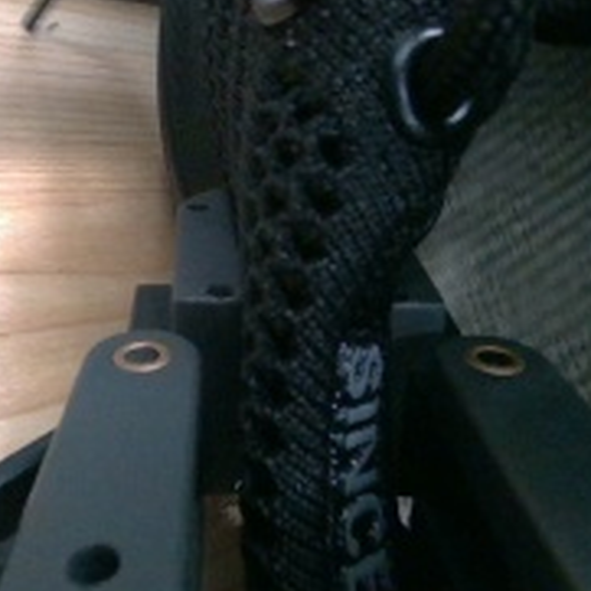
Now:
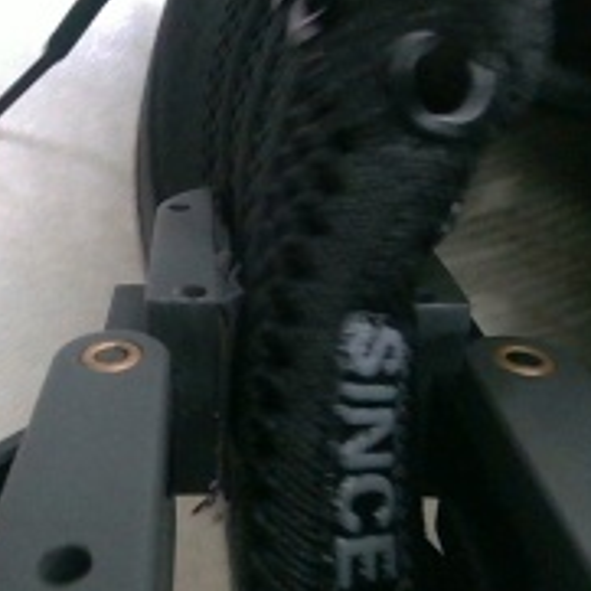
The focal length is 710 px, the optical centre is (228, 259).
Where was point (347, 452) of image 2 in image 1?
moved
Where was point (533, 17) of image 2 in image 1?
on the gripper
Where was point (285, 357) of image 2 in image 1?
on the gripper
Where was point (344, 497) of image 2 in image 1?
moved
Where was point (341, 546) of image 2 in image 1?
moved
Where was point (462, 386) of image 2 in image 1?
on the gripper
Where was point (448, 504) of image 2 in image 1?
on the gripper
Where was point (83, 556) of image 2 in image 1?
on the gripper
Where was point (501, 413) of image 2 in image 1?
on the gripper
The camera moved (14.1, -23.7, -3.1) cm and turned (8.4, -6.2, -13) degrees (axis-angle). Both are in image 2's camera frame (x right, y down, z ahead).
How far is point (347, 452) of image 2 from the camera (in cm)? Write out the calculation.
In image 1: it moved, so can't triangulate
Depth ≈ 7.1 cm
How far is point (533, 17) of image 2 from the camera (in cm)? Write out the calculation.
In image 1: it moves with the camera, so can't triangulate
Depth ≈ 6.4 cm
